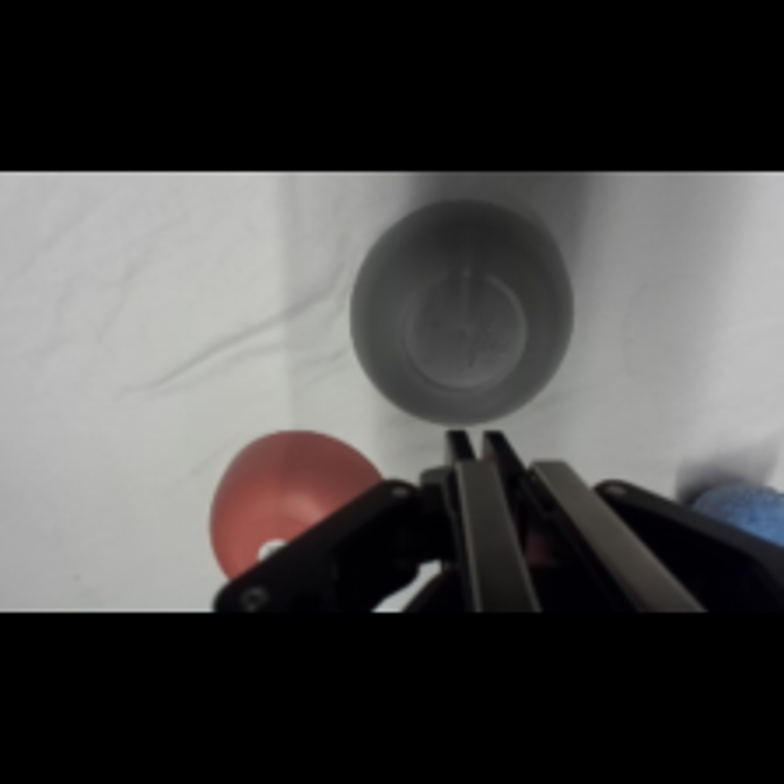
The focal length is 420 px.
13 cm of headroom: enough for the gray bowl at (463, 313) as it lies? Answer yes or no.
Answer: yes
